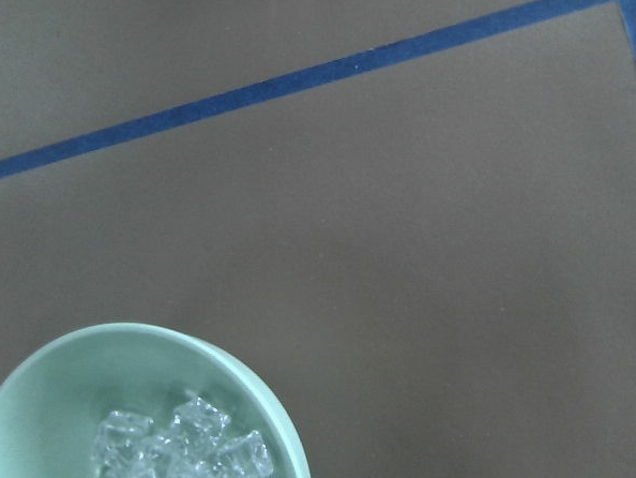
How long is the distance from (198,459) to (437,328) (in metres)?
0.117

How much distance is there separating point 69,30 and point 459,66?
0.675 feet

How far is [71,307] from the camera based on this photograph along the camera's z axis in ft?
0.818

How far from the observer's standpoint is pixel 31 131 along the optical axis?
26.8 cm

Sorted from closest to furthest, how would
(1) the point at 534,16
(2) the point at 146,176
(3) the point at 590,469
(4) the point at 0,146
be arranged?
(3) the point at 590,469
(1) the point at 534,16
(2) the point at 146,176
(4) the point at 0,146

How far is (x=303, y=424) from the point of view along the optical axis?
0.702 ft

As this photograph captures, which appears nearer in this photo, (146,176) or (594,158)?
(594,158)

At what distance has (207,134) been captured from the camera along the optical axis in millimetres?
241

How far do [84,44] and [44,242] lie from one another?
0.107 metres

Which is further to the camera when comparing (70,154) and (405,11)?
(70,154)

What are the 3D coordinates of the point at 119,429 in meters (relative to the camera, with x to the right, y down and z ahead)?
(-0.088, 0.085, 0.221)

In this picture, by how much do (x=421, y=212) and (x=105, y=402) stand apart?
16.2cm

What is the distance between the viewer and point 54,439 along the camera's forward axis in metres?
0.210

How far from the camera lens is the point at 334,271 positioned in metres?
0.218

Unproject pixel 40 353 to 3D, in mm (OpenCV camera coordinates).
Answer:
(-101, 42, 182)

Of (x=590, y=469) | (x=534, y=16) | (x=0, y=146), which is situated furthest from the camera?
(x=0, y=146)

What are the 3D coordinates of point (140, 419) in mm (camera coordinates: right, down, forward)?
(-79, 80, 221)

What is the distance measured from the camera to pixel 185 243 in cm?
23.8

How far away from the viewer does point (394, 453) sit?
0.203 meters

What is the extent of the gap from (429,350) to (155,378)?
0.389 ft

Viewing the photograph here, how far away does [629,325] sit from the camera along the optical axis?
18.7 centimetres

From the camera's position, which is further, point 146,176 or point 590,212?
point 146,176

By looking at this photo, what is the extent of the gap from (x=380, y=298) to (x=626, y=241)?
0.099m
